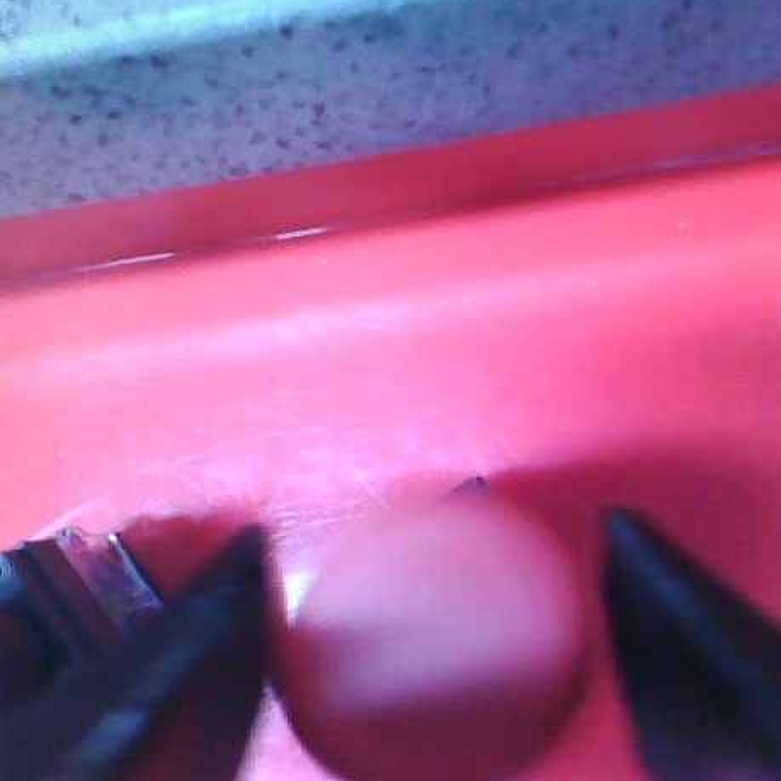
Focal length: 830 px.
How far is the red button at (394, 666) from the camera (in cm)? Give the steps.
Actual span ≈ 3.7 cm
Edge pixels: (285, 710), (583, 591)
Span in the image = √((583 - 285)² + (710 - 591)²) = 321 px
Distance from the camera = focal length · actual span / span in the image = 830 · 3.7 / 321 = 9.6 cm
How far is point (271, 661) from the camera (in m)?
0.10
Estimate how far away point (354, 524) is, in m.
0.17
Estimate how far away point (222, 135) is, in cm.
13.9
